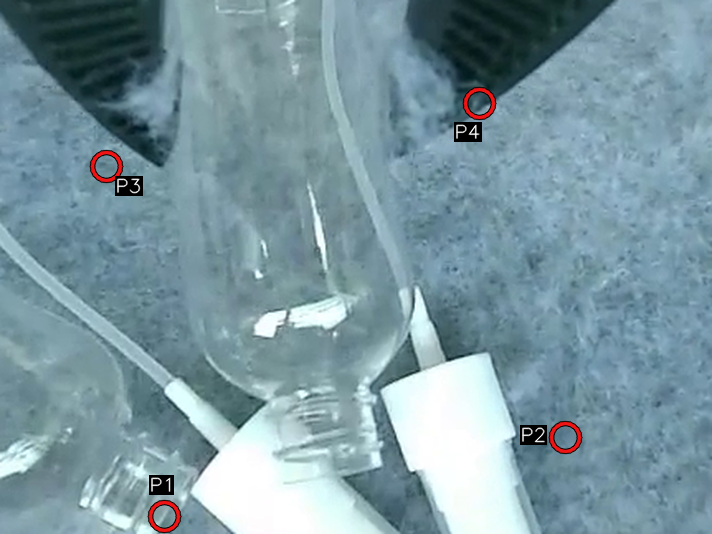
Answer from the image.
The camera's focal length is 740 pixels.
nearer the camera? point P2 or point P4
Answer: point P4
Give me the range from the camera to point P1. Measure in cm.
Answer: 15.1
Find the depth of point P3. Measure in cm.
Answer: 16.7
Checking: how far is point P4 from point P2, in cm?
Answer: 7.5
